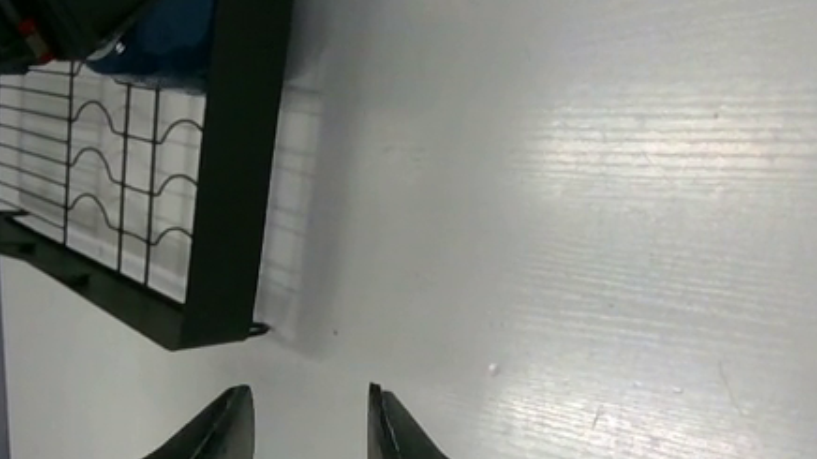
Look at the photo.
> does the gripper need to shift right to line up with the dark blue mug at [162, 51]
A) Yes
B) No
B)
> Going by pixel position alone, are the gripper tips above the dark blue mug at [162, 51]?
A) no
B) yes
A)
